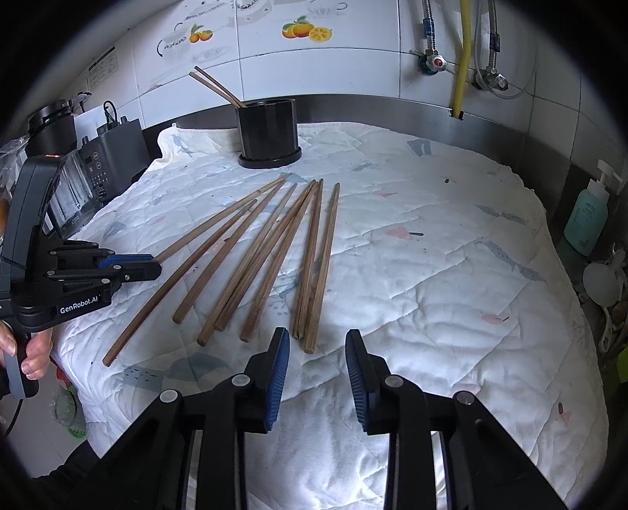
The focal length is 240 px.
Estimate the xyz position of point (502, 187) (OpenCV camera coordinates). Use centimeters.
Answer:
(30.8, -13.8, 29.1)

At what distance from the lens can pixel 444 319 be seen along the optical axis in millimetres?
147

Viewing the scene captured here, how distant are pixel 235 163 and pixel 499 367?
46.8cm

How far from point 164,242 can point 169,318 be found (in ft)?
0.379

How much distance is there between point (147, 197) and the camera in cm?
33.5

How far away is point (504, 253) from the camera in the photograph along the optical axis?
7.59 inches

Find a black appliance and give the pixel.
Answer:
[114, 153]

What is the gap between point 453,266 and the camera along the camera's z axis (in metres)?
0.183

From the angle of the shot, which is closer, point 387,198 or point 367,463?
point 367,463

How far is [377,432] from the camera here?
0.210 feet

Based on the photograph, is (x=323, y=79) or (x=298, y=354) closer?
(x=298, y=354)

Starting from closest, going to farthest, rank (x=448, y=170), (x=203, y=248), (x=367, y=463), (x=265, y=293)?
(x=367, y=463) < (x=265, y=293) < (x=203, y=248) < (x=448, y=170)

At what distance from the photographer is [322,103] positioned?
386 mm

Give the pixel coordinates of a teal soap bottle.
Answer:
(587, 222)

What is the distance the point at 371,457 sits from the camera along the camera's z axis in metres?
0.091

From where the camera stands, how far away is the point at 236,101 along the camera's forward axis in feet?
0.999

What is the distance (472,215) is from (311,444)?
28.6cm

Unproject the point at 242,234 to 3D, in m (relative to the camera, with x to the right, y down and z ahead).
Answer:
(-0.072, -0.037, 0.229)

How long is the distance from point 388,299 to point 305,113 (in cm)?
41.8

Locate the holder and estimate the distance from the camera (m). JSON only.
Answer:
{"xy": [269, 132], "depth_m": 0.327}
